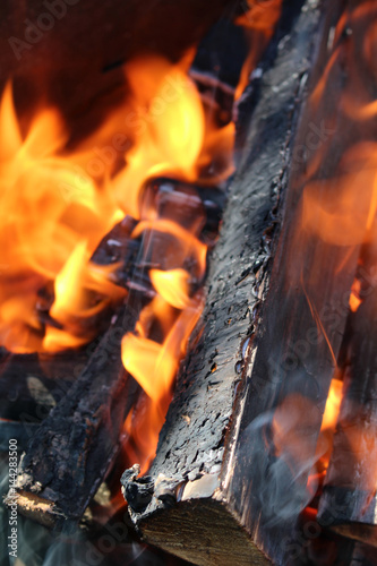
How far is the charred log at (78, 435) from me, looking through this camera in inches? 25.7 inches.
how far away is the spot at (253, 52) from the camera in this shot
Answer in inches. 34.5 inches.
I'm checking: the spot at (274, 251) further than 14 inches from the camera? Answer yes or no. Yes.
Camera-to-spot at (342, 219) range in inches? 27.6 inches.
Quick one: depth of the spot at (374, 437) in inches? 25.4 inches.
